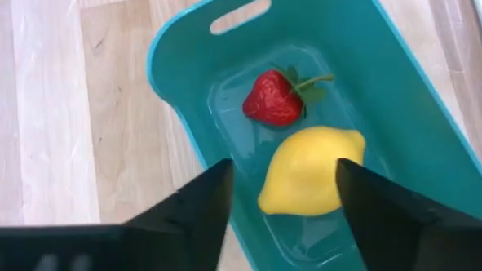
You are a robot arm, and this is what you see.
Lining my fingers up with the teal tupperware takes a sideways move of 0.024 m right.
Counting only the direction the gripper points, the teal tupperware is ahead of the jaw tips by 0.060 m.
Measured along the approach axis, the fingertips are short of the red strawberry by 0.035 m.
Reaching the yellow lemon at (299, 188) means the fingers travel 0.005 m right, 0.007 m down and 0.001 m back.
